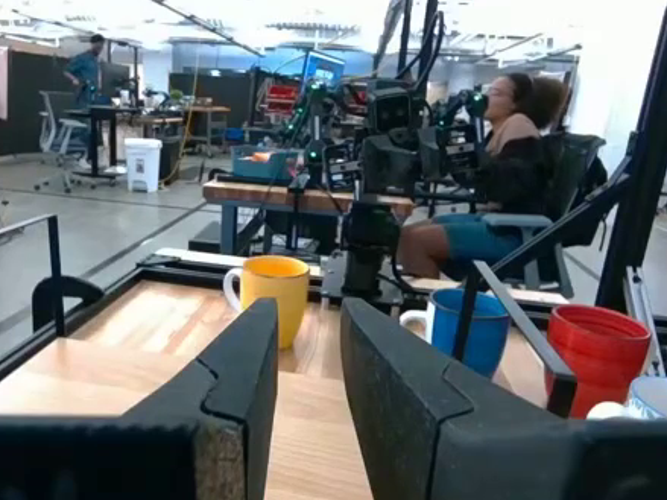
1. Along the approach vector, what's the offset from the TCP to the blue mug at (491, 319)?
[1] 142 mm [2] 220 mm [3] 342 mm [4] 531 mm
3
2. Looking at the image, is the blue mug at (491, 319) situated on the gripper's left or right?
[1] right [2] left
1
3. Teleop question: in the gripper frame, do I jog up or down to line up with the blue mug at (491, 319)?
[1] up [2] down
2
